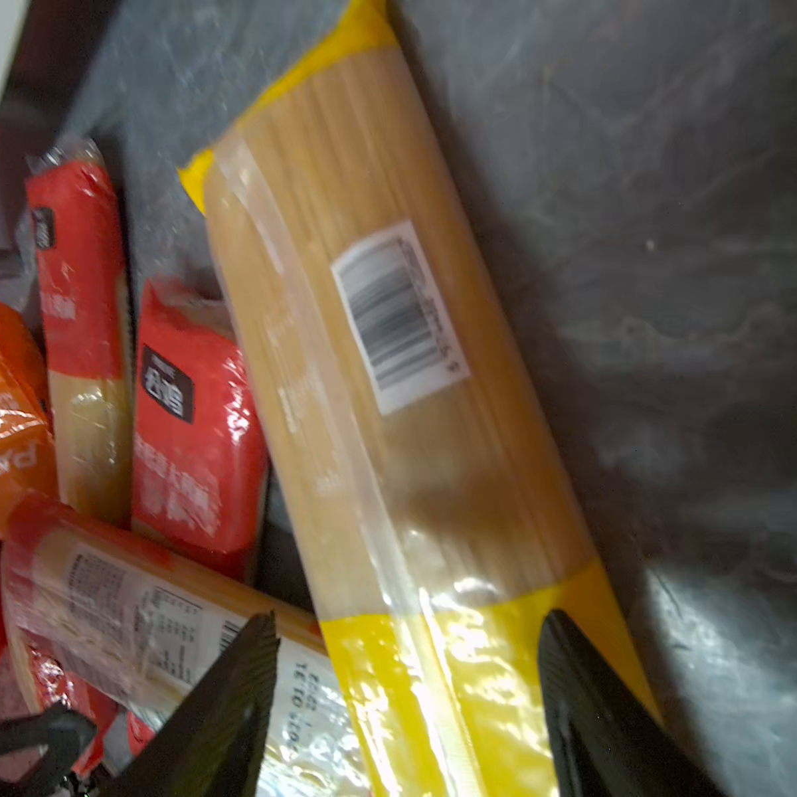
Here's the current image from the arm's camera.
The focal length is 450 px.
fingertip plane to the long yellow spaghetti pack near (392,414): 3.8 cm.
